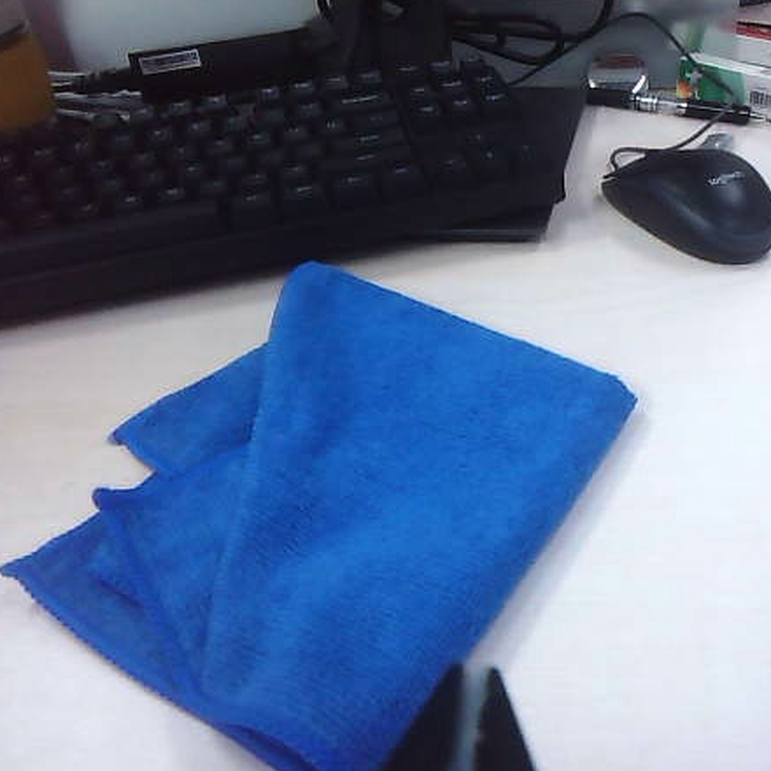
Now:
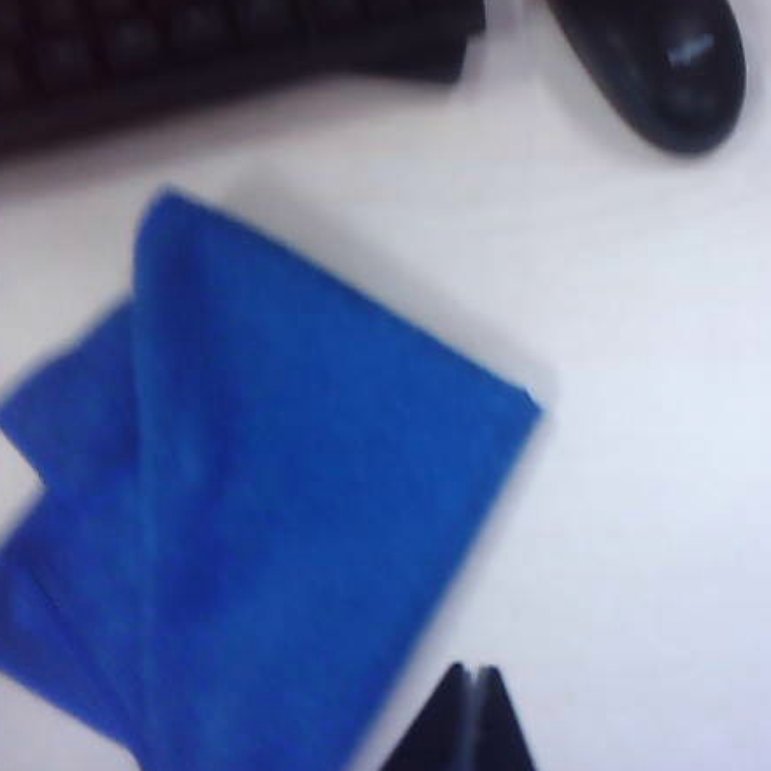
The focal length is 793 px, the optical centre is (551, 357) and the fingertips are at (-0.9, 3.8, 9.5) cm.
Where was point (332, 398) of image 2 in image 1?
[441, 386]
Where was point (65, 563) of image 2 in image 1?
[158, 522]
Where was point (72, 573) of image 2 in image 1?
[162, 530]
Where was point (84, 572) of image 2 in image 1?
[174, 528]
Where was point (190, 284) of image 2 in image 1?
[322, 310]
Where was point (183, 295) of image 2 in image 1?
[315, 314]
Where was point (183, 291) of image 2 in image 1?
[316, 312]
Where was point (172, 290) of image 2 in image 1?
[306, 316]
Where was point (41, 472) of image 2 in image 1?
[152, 466]
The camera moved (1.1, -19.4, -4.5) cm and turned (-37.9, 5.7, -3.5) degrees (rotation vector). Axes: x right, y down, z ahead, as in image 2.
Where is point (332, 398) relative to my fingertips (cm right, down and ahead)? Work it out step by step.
Match in image 1: (441, 386)
Lens distortion: small
With the camera's turn undone = (441, 386) rotated by (37.9, -5.7, 3.5) degrees = (337, -235)
Parallax in y = -235 − 398 = -633 px
Pixels from centre = -235 − 357 = -592 px
Depth = (focal length × move down − pixels from centre × move ahead) / parallax = (793 × (-19.4) − (-592) × (-4.5)) / (-633) = (-15384.2 − 2664) / (-633) = -18048.2 / (-633) = 28.5 cm
Right of the camera = (x − centre x) × depth / focal length = (332 − 551) × 28.5 / 793 = -7.9 cm
Down from the camera = (y − centre y) × depth / focal length = (398 − 357) × 28.5 / 793 = 1.5 cm
From the fingertips = (right, down, depth) − fingertips = (-7.9, 1.5, 28.5) − (-0.9, 3.8, 9.5) = (-7.0, -2.3, 19.0) cm
Between the fingers? no
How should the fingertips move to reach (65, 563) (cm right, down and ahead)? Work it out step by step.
Match in image 1: (158, 522)
Lens distortion: small
With the camera's turn undone = (158, 522) rotated by (37.9, -5.7, 3.5) degrees = (11, -73)
Parallax in y = -73 − 563 = -636 px
Pixels from centre = -73 − 357 = -430 px
Depth = (focal length × move down − pixels from centre × move ahead) / parallax = (793 × (-19.4) − (-430) × (-4.5)) / (-636) = (-15384.2 − 1935) / (-636) = -17319.2 / (-636) = 27.2 cm
Right of the camera ≈ -16.5 cm
Down from the camera ≈ 7.0 cm
From the fingertips = (right, down, depth) − fingertips = (-16.5, 7.0, 27.2) − (-0.9, 3.8, 9.5) = (-15.6, 3.2, 17.7) cm
Between the fingers? no
